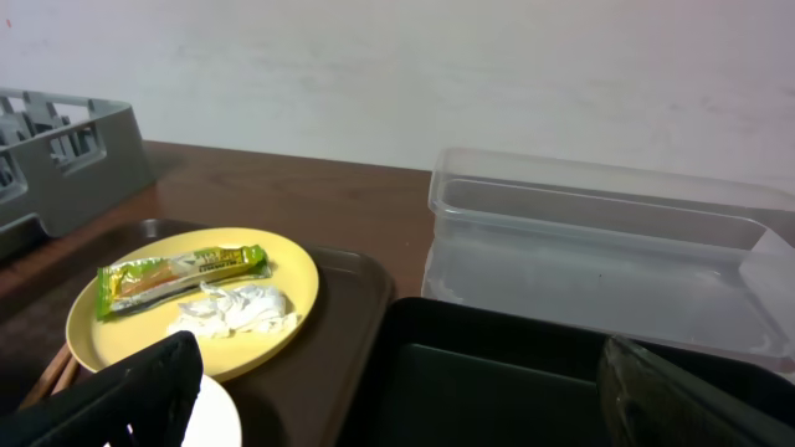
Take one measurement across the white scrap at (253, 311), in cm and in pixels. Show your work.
Actual span ~ 9.2 cm
Edge pixels: (180, 308), (297, 314)
Span in pixels = sqrt((297 - 180)**2 + (314 - 308)**2) = 117 px
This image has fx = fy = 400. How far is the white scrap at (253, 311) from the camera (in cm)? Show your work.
Depth = focal length * actual span / span in pixels = 400 * 9.2 / 117 = 31.5 cm
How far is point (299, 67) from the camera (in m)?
0.571
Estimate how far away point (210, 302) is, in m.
0.324
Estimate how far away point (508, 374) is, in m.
0.297
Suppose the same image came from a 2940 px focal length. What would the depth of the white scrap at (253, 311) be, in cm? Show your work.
Depth = focal length * actual span / span in pixels = 2940 * 9.2 / 117 = 231.2 cm
